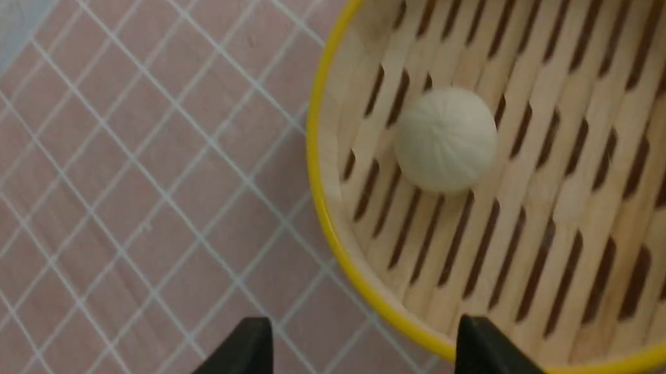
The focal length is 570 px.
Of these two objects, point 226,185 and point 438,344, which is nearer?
point 438,344

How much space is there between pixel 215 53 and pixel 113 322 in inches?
7.82

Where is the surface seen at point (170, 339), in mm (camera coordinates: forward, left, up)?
(380, 108, -101)

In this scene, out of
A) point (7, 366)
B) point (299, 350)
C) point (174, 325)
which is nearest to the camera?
point (299, 350)

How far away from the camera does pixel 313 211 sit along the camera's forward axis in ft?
1.19

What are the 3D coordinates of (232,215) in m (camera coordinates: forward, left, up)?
(0.381, 0.066, -0.019)

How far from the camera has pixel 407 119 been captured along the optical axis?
29.0 cm

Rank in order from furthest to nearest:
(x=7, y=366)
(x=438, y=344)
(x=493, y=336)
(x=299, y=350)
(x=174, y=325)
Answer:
1. (x=7, y=366)
2. (x=174, y=325)
3. (x=299, y=350)
4. (x=438, y=344)
5. (x=493, y=336)

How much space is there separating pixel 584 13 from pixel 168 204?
28.2 cm

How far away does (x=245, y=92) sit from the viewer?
39.2cm

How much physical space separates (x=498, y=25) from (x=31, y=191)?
0.35 meters

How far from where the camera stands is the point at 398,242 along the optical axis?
316 mm

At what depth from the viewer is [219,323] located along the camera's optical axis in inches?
14.58

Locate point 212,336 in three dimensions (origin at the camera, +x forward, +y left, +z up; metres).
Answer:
(0.370, 0.078, -0.097)

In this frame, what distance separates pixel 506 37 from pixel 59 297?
347 mm

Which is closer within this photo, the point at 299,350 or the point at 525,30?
the point at 525,30

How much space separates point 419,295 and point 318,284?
0.240 ft

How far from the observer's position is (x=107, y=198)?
1.368 feet

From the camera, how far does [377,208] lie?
32.0cm

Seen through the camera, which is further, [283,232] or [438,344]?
[283,232]

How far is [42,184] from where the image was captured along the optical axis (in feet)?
1.44

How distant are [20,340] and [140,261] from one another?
114 millimetres

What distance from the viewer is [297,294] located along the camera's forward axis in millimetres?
356
